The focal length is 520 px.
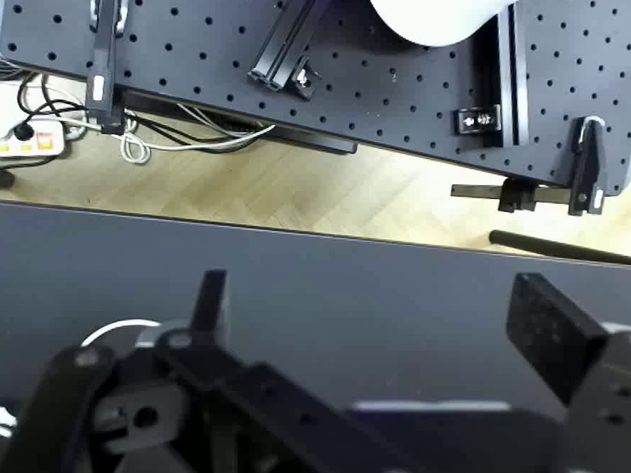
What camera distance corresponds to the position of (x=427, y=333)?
57.4 cm

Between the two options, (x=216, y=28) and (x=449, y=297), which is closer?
(x=216, y=28)

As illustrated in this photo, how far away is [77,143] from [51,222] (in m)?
0.750

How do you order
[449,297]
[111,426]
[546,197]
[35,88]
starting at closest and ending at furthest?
[111,426], [449,297], [546,197], [35,88]

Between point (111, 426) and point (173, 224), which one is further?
point (173, 224)

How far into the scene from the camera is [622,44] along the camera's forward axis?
59.6cm

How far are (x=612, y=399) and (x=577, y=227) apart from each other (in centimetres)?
160.1

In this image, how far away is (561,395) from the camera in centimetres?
13.8

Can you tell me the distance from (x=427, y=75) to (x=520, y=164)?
14.5cm

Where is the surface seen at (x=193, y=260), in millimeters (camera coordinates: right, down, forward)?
(-115, 22, 483)

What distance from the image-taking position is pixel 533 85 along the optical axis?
1.864 ft

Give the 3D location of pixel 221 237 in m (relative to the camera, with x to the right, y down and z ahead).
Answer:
(-0.089, 0.001, 0.489)

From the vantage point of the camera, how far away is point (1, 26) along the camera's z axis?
15.77 inches

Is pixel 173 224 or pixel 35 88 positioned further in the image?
pixel 35 88

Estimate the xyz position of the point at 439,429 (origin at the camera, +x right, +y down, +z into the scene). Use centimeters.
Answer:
(2.1, 3.4, 9.3)

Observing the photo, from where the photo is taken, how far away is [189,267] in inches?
18.99

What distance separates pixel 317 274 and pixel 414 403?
18.7 cm

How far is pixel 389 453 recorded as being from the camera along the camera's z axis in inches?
2.96

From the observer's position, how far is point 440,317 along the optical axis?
576 mm

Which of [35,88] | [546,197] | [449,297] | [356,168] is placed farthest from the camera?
[356,168]

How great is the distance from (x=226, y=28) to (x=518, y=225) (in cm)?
121.7

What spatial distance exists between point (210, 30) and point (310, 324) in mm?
294

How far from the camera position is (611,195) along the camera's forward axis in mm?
626
